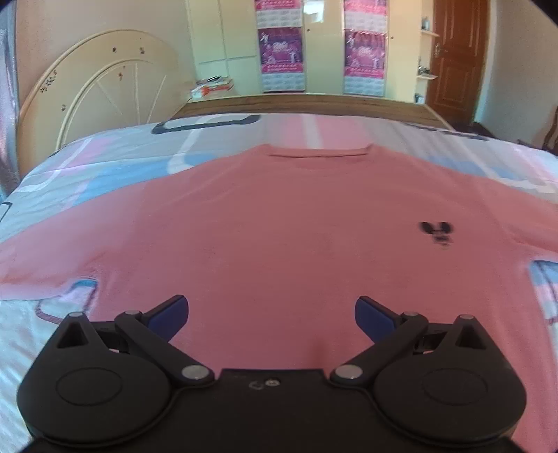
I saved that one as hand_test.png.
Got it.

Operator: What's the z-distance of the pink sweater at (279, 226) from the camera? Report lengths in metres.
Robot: 0.27 meters
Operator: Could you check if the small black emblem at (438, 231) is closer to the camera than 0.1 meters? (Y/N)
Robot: N
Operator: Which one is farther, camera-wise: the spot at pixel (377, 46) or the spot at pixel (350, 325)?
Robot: The spot at pixel (377, 46)
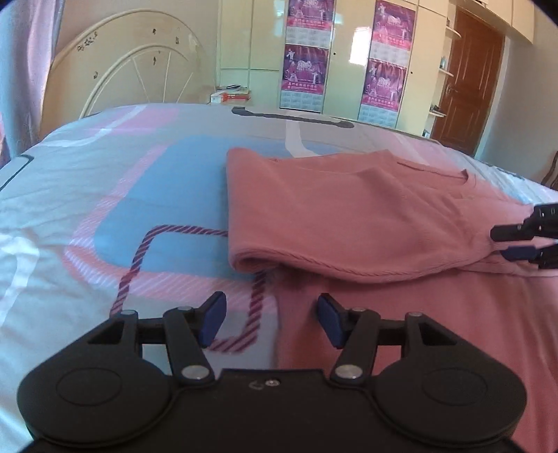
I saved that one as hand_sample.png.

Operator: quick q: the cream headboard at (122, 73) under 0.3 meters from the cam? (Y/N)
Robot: N
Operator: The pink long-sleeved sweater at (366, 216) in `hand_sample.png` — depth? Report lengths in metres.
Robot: 0.20 meters
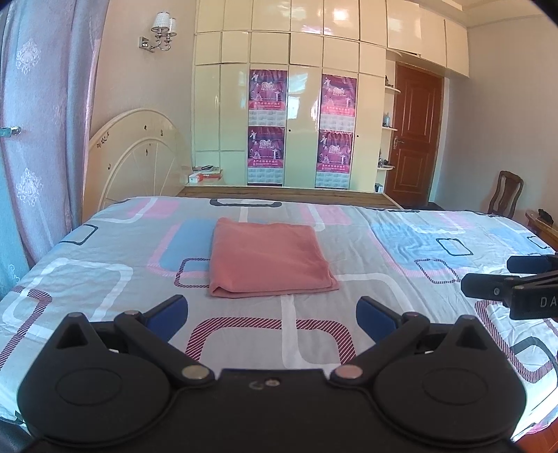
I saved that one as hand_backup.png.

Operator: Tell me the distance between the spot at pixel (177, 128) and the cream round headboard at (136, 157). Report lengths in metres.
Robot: 0.90 meters
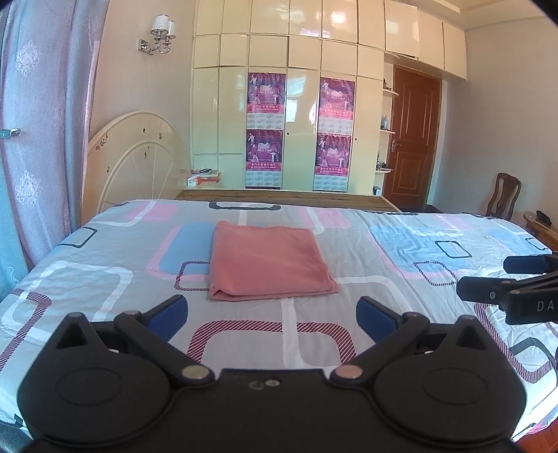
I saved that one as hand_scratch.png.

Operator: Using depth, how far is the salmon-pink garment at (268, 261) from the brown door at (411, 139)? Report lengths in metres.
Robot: 3.41 meters
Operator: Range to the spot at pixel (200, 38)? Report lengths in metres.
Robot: 2.02 meters
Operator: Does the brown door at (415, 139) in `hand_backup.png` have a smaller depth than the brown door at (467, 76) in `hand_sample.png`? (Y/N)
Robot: N
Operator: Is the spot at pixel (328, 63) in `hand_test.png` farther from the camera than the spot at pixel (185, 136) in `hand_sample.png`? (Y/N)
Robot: Y
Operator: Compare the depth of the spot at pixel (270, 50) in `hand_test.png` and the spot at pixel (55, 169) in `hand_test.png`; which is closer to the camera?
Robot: The spot at pixel (55, 169) in `hand_test.png`
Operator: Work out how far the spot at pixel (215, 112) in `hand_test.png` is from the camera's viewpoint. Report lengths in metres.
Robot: 1.57 meters
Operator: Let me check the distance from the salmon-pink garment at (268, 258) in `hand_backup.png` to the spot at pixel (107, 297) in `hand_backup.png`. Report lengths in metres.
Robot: 0.35 meters
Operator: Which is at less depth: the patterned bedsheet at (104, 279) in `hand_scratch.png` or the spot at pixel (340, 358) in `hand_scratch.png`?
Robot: The spot at pixel (340, 358) in `hand_scratch.png`
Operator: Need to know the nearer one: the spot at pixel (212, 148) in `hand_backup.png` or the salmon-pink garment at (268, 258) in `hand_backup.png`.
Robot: The salmon-pink garment at (268, 258) in `hand_backup.png`
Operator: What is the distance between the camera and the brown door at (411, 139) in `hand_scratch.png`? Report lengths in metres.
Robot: 3.03 meters
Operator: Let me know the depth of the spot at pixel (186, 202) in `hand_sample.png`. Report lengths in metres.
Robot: 0.23 meters
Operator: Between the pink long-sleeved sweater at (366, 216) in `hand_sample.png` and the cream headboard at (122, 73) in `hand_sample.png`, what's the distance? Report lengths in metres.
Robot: 1.07 meters
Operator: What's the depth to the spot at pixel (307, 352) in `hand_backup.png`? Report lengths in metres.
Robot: 0.35 meters
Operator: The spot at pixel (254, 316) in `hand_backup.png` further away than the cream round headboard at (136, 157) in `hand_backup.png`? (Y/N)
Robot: N
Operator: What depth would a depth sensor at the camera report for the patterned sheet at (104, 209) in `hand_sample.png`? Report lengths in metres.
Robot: 0.21 meters
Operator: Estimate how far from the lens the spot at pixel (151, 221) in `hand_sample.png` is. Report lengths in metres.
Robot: 0.21 meters
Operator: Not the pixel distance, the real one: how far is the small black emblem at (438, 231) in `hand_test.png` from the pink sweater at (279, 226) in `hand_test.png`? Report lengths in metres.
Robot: 0.18 meters
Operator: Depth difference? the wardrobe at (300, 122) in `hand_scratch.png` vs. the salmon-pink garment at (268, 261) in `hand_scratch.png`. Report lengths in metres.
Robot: 1.95 meters
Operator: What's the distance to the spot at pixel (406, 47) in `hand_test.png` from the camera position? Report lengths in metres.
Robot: 1.64 meters
